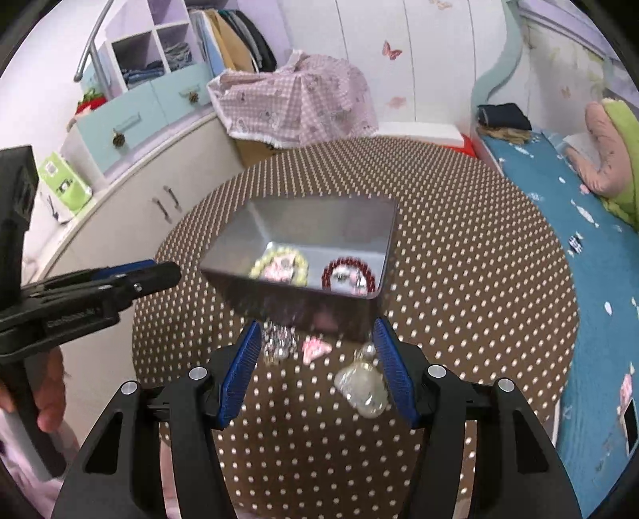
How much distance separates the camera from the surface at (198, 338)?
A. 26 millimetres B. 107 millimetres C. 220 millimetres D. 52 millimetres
C.
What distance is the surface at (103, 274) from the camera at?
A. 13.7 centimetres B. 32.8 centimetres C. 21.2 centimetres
A.
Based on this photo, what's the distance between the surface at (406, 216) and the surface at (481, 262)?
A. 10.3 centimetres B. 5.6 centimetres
A.
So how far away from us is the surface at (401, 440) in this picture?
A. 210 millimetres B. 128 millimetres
B.
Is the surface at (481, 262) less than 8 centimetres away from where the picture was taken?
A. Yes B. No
B.
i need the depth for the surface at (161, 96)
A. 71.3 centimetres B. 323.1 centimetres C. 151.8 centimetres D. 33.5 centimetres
A.
